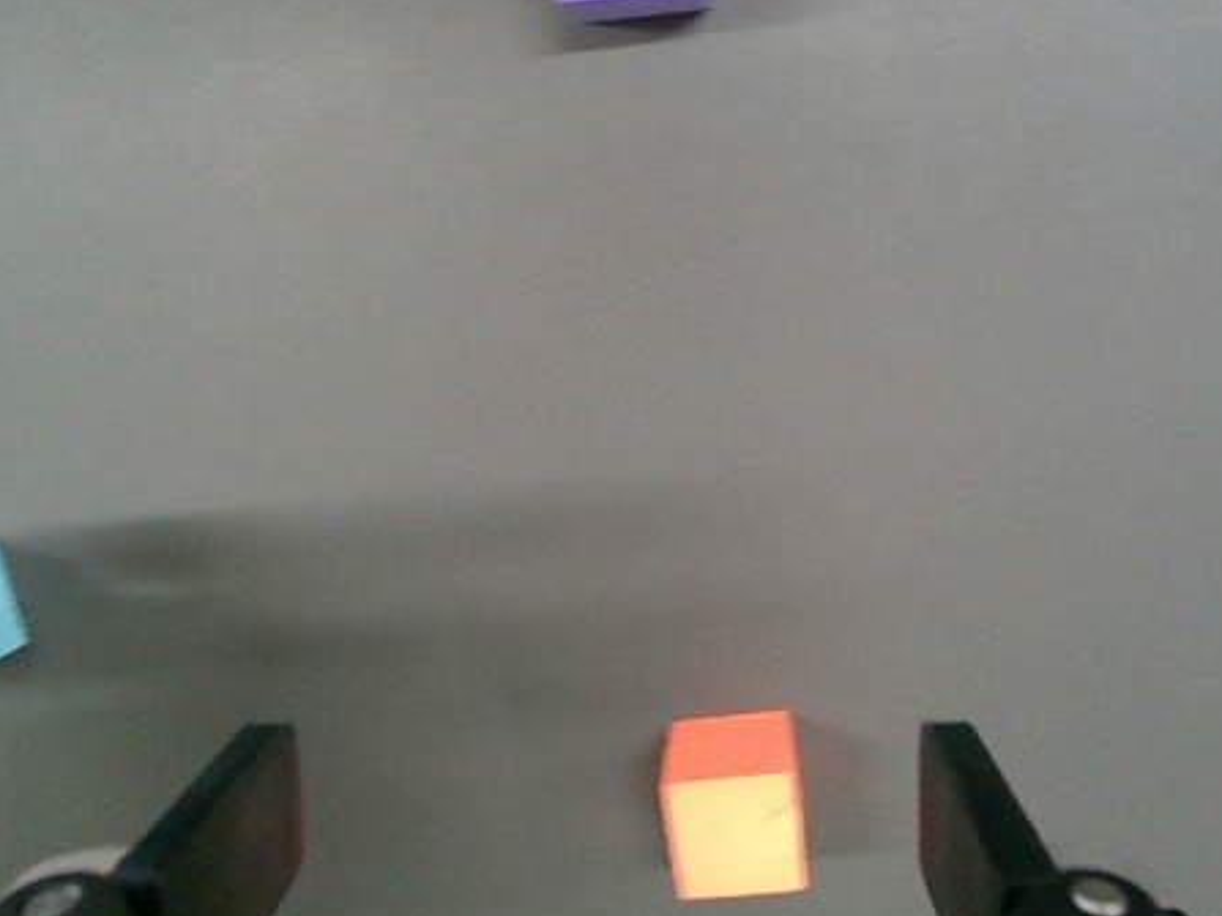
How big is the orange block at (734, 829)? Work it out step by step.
Physical span ≈ 8.3 cm
Endpoints: (724, 718), (740, 895)
Span in pixels = √((740 − 724)² + (895 − 718)²) = 178 px
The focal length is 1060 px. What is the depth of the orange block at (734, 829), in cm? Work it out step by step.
Depth = focal length × physical span / span in pixels = 1060 × 8.3 / 178 = 49.4 cm
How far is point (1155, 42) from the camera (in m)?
0.474
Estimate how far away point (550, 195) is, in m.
0.510
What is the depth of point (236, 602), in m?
0.566
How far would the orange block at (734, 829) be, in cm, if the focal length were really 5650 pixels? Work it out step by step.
Depth = focal length × physical span / span in pixels = 5650 × 8.3 / 178 = 263.5 cm
